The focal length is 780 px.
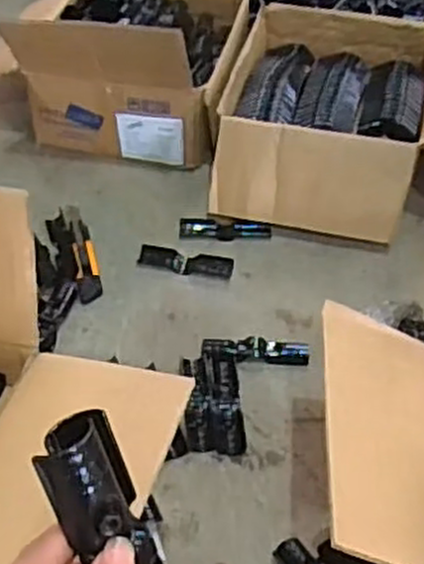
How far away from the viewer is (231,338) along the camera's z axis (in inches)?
39.74

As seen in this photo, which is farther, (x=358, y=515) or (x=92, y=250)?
(x=92, y=250)

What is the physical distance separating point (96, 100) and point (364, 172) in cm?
40.7

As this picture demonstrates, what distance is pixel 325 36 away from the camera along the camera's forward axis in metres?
1.35

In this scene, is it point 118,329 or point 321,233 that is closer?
point 118,329

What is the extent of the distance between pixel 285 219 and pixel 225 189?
95 millimetres

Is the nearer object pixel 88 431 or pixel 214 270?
pixel 88 431

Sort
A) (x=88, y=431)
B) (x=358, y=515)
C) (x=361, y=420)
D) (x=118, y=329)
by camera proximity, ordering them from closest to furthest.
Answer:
1. (x=88, y=431)
2. (x=358, y=515)
3. (x=361, y=420)
4. (x=118, y=329)

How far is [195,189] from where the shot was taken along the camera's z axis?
3.938 feet

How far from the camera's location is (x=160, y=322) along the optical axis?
40.18 inches

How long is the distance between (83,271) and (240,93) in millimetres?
395

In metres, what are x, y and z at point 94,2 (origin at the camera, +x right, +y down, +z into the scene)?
(-0.193, -0.458, 1.299)

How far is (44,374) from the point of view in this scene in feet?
2.02

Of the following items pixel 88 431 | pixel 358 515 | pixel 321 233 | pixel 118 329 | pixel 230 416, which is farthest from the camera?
pixel 321 233

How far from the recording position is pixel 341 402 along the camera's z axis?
2.285ft

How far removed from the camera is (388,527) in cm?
63.7

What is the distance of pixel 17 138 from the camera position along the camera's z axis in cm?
128.5

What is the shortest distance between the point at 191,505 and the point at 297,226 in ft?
1.49

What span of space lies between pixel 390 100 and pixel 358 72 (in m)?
0.09

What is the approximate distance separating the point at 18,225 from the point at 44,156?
0.69 meters

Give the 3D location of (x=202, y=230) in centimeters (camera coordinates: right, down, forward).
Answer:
(-1.4, -7.5, 114.4)

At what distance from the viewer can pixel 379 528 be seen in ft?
2.07

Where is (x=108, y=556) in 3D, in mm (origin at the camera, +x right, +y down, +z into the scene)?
(-44, 116, 326)
